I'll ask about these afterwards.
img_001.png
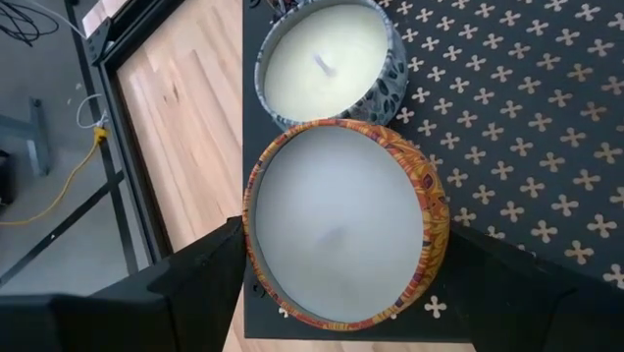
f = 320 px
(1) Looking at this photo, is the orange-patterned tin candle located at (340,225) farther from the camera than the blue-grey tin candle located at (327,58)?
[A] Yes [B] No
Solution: B
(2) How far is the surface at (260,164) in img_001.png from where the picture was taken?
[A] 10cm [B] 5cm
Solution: A
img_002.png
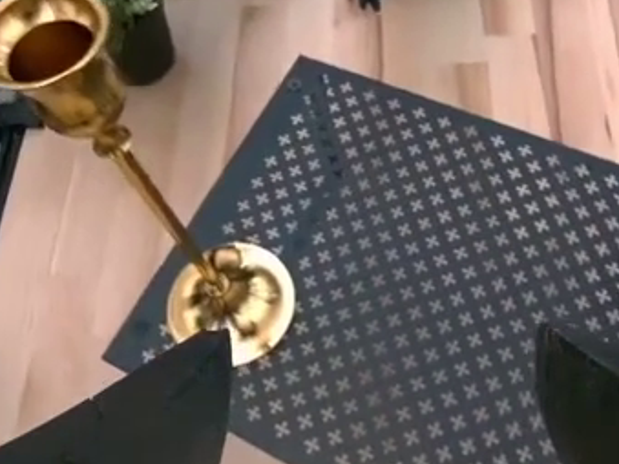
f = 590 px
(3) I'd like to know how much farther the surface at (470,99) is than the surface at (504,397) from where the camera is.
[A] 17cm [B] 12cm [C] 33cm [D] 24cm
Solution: D
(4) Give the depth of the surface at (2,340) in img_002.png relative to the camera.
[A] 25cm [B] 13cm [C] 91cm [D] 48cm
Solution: D
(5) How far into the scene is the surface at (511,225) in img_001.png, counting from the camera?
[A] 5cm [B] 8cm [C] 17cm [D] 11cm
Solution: D
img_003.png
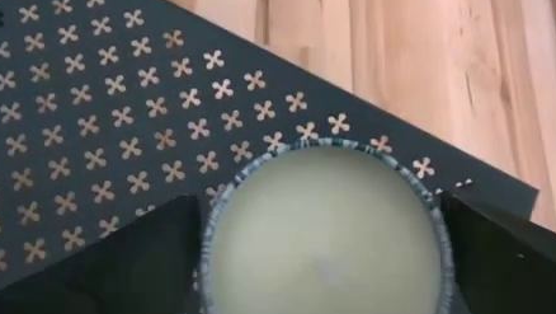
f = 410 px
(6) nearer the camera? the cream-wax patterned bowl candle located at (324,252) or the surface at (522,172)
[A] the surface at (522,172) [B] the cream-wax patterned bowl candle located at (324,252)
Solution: B
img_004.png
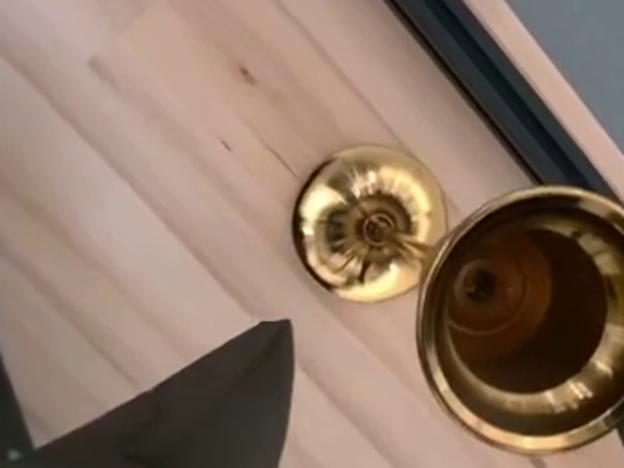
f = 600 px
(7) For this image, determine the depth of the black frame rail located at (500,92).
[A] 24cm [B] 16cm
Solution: A
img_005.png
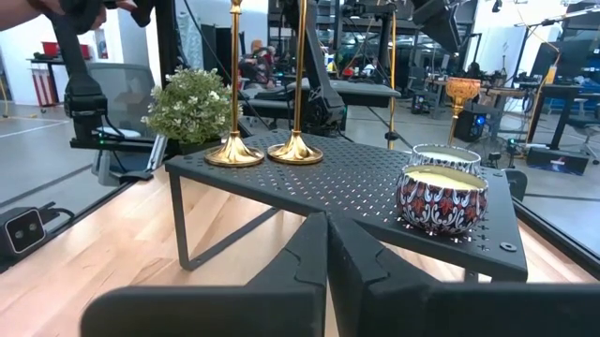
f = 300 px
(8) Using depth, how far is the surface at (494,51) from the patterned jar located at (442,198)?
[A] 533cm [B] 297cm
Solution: A
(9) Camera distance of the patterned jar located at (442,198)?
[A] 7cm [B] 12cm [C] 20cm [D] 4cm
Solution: C
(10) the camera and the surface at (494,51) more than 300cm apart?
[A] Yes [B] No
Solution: A
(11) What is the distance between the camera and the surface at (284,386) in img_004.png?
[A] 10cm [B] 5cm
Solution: A
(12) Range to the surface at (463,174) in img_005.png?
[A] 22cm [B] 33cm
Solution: A
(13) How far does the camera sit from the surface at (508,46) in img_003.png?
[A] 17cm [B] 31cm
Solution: B
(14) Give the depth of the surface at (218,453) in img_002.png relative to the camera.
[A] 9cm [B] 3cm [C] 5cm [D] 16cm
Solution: A
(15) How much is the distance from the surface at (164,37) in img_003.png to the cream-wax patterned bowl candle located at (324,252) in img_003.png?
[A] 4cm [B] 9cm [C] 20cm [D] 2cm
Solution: B
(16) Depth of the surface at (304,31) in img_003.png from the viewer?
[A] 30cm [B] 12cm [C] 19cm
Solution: A
